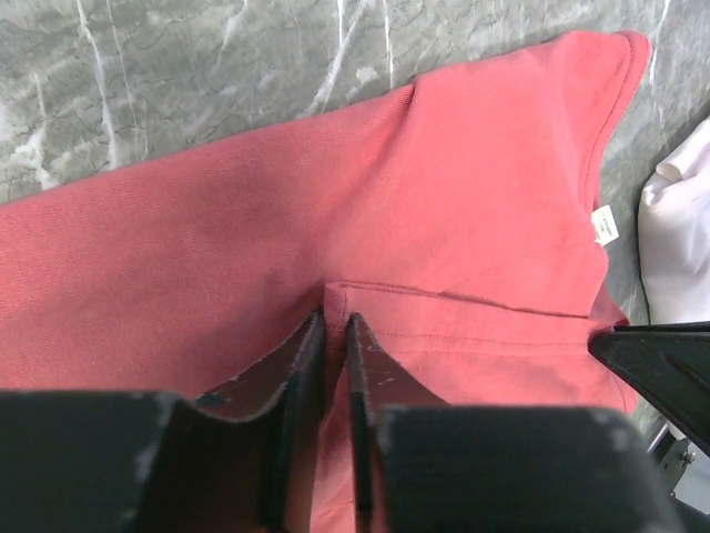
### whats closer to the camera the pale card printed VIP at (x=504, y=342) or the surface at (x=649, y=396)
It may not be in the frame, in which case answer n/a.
n/a

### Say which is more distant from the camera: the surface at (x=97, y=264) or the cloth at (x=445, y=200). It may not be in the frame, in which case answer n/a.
The cloth at (x=445, y=200) lies farther out.

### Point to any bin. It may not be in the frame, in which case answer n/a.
n/a

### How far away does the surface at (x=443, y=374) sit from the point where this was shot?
The depth is 185 millimeters.

